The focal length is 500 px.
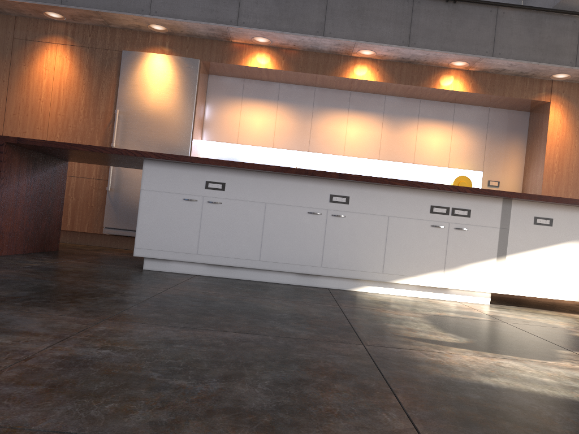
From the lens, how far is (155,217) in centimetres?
412

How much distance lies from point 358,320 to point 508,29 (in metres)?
4.70

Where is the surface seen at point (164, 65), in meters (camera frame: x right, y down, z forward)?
(-1.80, -1.99, 6.15)

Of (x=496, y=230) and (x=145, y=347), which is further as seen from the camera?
(x=496, y=230)

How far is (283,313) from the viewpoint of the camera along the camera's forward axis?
272 cm

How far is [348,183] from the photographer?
4183 millimetres

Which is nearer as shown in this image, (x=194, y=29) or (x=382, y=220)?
(x=382, y=220)

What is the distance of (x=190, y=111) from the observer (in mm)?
6189

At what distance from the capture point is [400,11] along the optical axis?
5.84m

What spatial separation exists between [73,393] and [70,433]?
241 mm

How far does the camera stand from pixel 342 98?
22.5 feet

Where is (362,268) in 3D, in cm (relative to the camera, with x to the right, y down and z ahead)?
(43, 34, 419)

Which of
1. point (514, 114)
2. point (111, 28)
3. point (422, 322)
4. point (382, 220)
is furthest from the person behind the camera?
point (514, 114)

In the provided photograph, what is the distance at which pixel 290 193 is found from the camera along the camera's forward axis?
13.7 feet

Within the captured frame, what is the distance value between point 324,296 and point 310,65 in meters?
3.66

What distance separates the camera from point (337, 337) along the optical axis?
7.41 ft

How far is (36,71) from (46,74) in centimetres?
12

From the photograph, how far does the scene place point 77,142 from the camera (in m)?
6.17

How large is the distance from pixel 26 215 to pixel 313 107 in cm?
384

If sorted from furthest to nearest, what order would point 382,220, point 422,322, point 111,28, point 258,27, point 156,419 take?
point 111,28
point 258,27
point 382,220
point 422,322
point 156,419

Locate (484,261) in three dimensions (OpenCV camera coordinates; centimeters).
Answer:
(147, 28, 423)

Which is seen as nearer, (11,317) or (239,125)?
(11,317)

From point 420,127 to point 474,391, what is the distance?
18.7 ft
